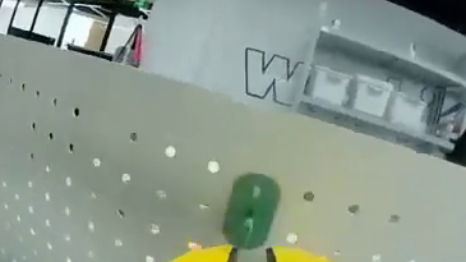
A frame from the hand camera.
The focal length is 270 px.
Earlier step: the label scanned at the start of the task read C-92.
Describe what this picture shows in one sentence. A tilted, slightly blurry view from a gripper shows a green rounded object against a pale board full of holes, with a shelf of white bins in the background.
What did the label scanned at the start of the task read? C-92
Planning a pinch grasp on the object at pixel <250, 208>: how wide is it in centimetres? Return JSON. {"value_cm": 2.5}
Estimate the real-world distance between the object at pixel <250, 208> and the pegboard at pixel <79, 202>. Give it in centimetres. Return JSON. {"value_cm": 12.3}
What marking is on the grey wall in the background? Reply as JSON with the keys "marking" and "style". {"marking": "letter W", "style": "dark outline"}
